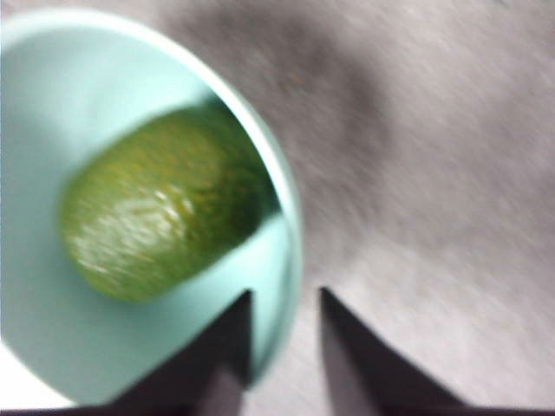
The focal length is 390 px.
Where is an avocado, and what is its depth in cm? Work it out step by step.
Pixel: (179, 191)
Endpoints: (120, 139), (206, 267)
Size in the image = √((206 − 120)² + (267 − 139)²) = 154 px
Physical size ≈ 4.2 cm
Distance from the camera = focal length × physical size ÷ size in the image = 390 × 4.2 ÷ 154 = 10.6 cm
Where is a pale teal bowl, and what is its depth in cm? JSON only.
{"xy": [88, 74], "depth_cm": 11.8}
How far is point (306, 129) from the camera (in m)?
0.142
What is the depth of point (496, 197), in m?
0.127
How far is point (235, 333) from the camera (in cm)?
9.2
